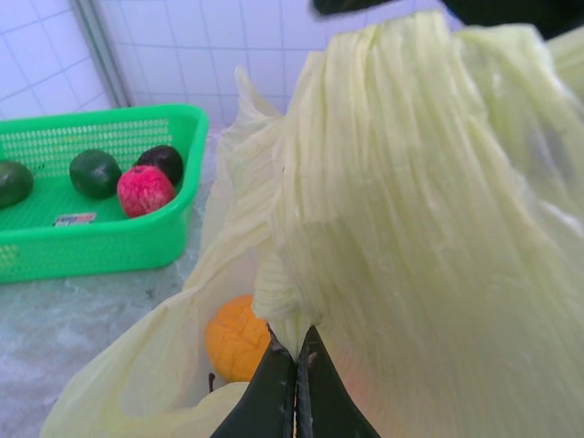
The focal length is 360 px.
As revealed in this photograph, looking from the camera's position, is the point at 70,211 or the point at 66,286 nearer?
the point at 66,286

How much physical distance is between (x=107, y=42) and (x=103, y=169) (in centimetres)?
37.0

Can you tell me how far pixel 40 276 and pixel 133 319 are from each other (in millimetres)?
131

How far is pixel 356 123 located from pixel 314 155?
12 millimetres

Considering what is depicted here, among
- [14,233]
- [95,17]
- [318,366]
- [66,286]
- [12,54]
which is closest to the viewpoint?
[318,366]

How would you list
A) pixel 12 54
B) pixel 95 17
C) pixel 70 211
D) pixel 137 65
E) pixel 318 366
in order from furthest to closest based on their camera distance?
pixel 137 65, pixel 95 17, pixel 12 54, pixel 70 211, pixel 318 366

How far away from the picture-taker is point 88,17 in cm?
65.7

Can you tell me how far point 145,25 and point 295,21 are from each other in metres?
0.291

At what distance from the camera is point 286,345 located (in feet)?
0.261

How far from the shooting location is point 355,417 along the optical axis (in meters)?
0.055

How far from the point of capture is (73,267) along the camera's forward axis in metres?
0.385

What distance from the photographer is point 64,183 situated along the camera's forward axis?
0.540 m

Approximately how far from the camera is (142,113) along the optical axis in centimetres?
50.9

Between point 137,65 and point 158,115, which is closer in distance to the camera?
point 158,115

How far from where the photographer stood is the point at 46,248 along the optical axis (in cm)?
35.2

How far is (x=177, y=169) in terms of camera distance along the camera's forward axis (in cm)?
49.9

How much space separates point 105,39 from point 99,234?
550mm

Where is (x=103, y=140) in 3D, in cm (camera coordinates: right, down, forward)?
(-27.5, -11.5, 52.3)

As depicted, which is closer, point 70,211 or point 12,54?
point 70,211

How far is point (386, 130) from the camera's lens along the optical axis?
0.261ft

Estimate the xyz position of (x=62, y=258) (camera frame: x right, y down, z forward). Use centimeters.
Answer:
(-23.8, 4.1, 36.9)

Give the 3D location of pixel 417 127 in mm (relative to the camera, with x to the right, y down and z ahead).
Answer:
(27, -20, 78)

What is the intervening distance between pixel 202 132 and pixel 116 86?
0.423 meters
